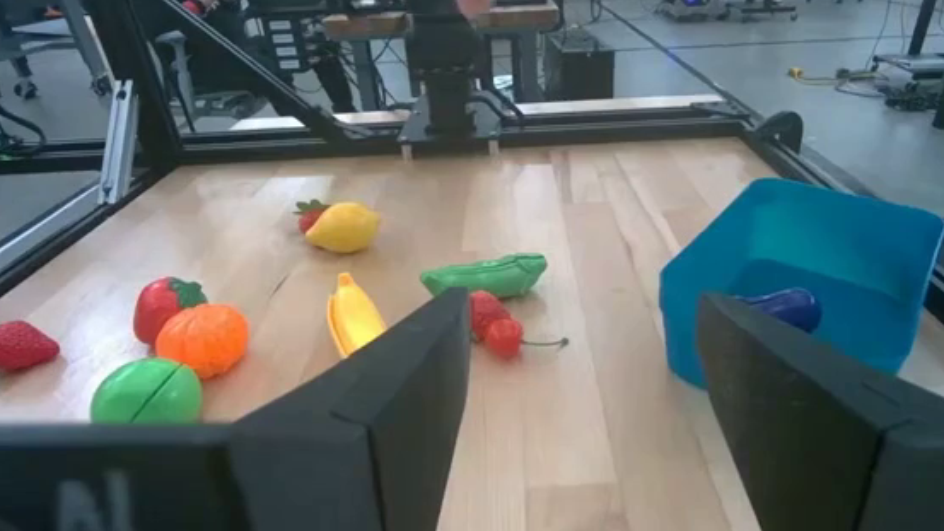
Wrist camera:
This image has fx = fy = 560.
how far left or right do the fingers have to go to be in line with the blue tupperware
right by 22.7 cm

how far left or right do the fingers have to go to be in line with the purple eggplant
right by 15.7 cm

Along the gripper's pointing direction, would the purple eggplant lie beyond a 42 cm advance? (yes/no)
no

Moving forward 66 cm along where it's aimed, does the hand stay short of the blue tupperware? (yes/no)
no

